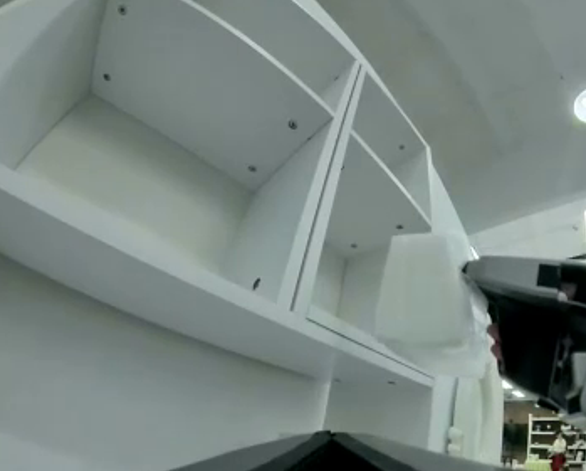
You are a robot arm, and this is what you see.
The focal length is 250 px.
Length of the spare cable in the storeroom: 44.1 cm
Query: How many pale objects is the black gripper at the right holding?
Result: The black gripper is holding one pale object.
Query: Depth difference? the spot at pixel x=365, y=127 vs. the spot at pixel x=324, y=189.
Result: 38.3 centimeters
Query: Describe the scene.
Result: A white shelving unit with mostly empty compartments fills much of the view, seen from below at a tilt. On the right, a black mechanical gripper holds a pale, soft-looking item near the shelves. A bright ceiling light and a distant shelved area are visible at the right edge.
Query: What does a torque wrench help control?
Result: How tightly a bolt is turned
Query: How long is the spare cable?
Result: The spare cable is 44.1 cm long.
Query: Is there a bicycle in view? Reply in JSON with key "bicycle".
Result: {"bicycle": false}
